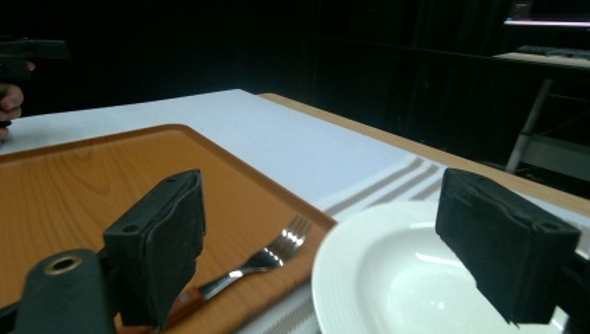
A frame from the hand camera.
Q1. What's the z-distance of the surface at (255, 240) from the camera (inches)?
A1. The z-distance from the camera to the surface at (255, 240) is 10.8 inches.

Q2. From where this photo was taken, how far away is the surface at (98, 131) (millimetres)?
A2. Relative to the camera, the surface at (98, 131) sits at a depth of 484 millimetres.

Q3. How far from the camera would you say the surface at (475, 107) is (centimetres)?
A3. The distance between the lens and the surface at (475, 107) is 182.6 centimetres.

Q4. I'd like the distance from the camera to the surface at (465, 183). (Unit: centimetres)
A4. Along the camera's viewing axis, the surface at (465, 183) is 8.5 centimetres out.

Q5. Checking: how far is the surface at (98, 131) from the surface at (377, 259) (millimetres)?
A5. Between the surface at (98, 131) and the surface at (377, 259), the distance is 474 millimetres.

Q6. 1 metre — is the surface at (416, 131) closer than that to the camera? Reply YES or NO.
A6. NO

